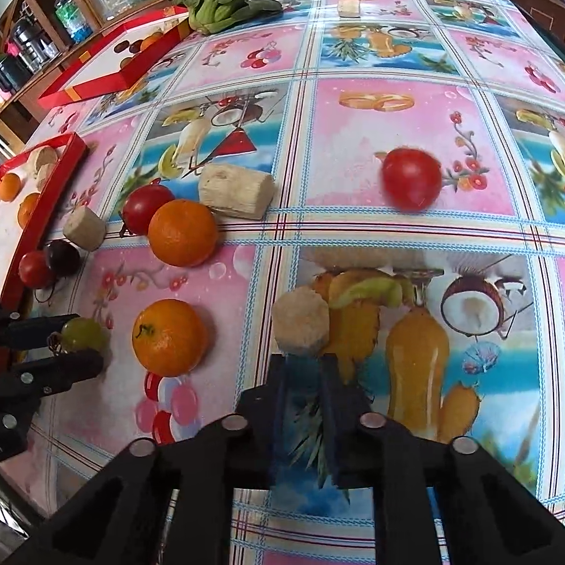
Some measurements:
Q: How wide should I open the fingers to get around the beige cylindrical stalk chunk seen at (235, 191)? No need to be exact. Reply in plain English.
A: I'd estimate 26 mm.
Q: What's the distance to the red tomato seen at (411, 178) from the camera position? No need to be exact. Reply in plain English.
A: The depth is 130 mm.
Q: Camera distance of the round orange seen at (169, 334)? No need to be exact. Reply in plain English.
A: Around 116 mm.
